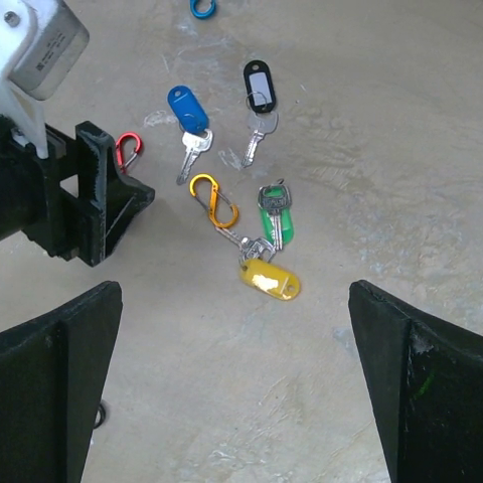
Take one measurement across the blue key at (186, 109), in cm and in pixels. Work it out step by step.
Actual size ≈ 2.2 cm
Edge pixels: (177, 116), (198, 103)
Apparent size = √((198 - 177)² + (116 - 103)²) = 25 px
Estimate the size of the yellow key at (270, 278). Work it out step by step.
Actual size ≈ 5.0 cm
Edge pixels: (241, 265), (299, 292)
Apparent size = √((299 - 241)² + (292 - 265)²) = 64 px
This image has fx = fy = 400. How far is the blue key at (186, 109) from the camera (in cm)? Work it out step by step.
Depth = focal length × actual size / apparent size = 400 × 2.2 / 25 = 35.2 cm
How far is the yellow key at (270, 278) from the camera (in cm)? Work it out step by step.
Depth = focal length × actual size / apparent size = 400 × 5.0 / 64 = 31.2 cm
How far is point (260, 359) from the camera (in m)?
0.310
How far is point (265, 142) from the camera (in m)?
0.328
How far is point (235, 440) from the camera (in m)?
0.306
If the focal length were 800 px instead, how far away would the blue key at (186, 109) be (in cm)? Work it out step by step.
Depth = focal length × actual size / apparent size = 800 × 2.2 / 25 = 70.4 cm
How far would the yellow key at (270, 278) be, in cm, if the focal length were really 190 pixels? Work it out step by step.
Depth = focal length × actual size / apparent size = 190 × 5.0 / 64 = 14.8 cm
